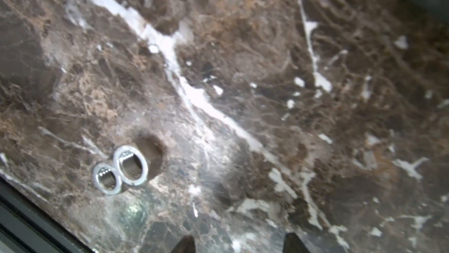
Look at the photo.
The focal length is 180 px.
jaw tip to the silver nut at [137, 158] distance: 0.07 m
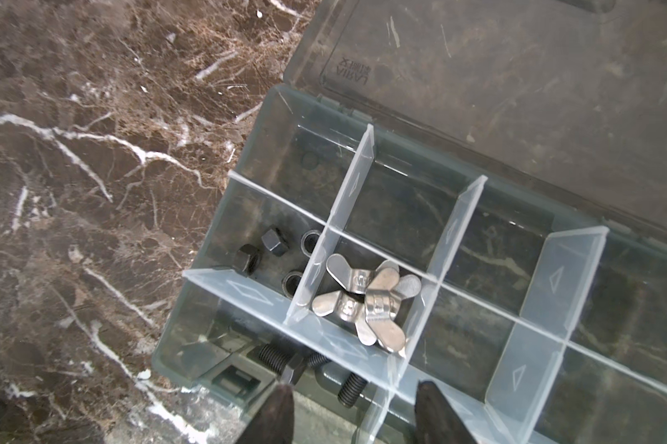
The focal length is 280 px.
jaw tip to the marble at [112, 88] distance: 0.33 m
